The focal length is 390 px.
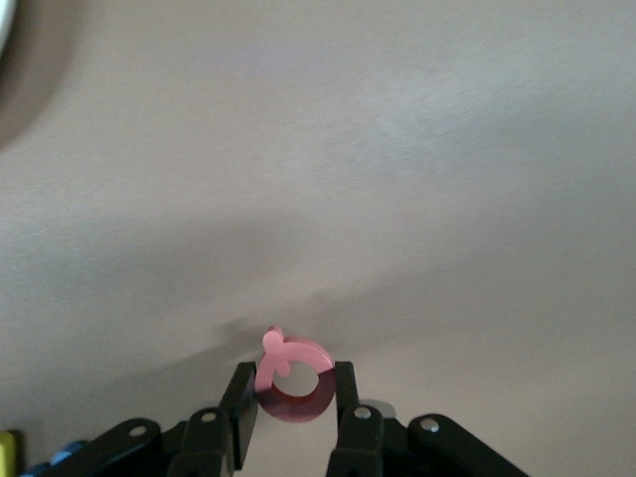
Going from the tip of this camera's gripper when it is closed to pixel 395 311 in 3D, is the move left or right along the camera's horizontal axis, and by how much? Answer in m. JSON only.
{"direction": "right", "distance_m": 0.051}

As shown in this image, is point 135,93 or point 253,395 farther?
point 135,93

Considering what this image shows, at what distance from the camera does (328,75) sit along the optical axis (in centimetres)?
18.7

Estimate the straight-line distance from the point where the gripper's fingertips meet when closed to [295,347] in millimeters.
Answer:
23

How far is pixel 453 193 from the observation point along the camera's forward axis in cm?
20.2

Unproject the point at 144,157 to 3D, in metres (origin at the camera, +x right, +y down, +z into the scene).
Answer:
(-0.083, -0.039, 0.180)

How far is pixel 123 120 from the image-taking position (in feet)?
0.58

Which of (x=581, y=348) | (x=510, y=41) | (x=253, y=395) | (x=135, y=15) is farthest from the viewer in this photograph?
(x=581, y=348)

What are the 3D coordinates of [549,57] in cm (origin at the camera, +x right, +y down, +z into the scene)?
(12.1, -9.7, 20.1)

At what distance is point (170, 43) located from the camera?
17.6 centimetres

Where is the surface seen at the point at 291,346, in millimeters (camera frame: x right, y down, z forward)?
(-11, 41, 150)

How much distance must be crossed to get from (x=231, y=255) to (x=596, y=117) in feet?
0.69

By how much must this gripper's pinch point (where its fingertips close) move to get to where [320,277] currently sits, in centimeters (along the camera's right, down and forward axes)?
(1.1, -4.0, 3.4)

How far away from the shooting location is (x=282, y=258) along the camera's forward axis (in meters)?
0.19

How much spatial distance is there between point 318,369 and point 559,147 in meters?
0.17

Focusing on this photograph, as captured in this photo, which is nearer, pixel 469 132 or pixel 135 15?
pixel 135 15

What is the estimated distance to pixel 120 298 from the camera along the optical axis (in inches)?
7.31

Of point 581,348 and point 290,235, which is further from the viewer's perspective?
point 581,348

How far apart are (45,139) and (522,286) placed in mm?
252

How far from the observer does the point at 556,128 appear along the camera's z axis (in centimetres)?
20.6

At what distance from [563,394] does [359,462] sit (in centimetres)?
19.8

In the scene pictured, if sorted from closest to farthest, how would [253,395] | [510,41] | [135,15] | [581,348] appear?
[253,395] → [135,15] → [510,41] → [581,348]

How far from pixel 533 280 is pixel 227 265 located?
16.8 centimetres

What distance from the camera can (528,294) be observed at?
0.706 feet

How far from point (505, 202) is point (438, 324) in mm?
75

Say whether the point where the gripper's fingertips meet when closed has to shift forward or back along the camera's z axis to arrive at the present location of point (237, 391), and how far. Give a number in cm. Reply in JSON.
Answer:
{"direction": "back", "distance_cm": 3.2}

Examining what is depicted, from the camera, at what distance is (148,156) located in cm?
18.0
